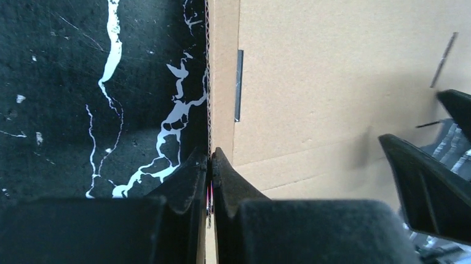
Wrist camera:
If the gripper were to line up with the cardboard at (x=342, y=33), would it shift left or right?
Answer:
right
Give the along-axis distance from the fingertip plane to the cardboard at (x=342, y=33). Report lengths in inches.
Answer:
3.1
